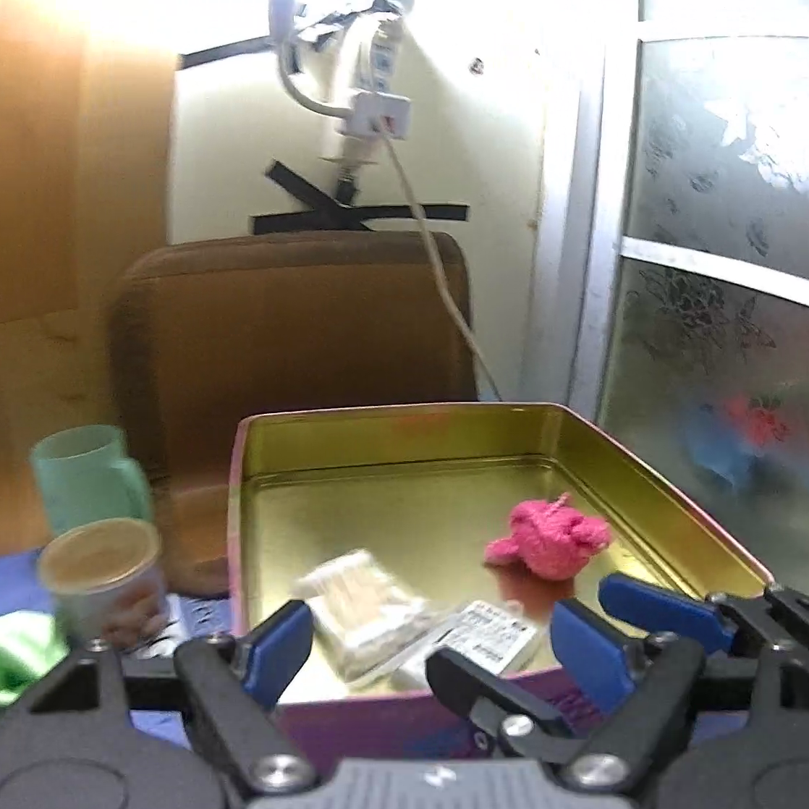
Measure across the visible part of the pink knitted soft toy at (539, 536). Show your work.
True size ≈ 6.5 cm
Endpoints: (510, 514), (581, 569)
Size in pixels = √((581 − 510)² + (569 − 514)²) = 90 px
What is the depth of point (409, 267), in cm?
49.6
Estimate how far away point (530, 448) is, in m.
0.533
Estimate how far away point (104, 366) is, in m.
0.405
